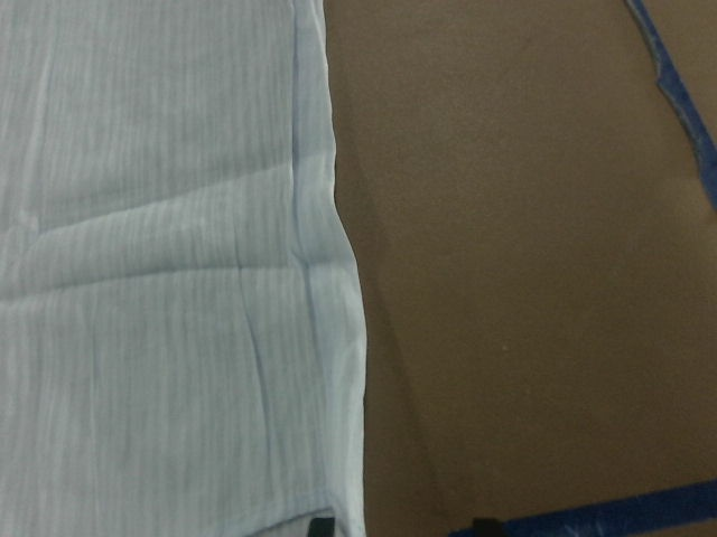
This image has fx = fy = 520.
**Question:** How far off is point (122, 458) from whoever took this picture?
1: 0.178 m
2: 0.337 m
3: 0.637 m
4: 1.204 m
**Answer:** 1

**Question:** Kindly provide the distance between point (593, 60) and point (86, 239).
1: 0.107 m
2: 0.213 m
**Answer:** 2

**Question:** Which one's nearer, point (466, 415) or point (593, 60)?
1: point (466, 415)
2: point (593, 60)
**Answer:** 1

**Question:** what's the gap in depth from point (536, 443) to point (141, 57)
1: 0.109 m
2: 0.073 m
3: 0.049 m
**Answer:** 2

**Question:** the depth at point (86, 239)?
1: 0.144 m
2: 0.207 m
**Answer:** 2

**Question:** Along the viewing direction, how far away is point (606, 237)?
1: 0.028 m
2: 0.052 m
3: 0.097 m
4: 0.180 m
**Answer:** 4

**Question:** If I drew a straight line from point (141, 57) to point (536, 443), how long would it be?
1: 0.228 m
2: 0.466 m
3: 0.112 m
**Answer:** 1

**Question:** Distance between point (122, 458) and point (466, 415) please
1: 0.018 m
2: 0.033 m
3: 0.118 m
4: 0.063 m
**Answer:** 3

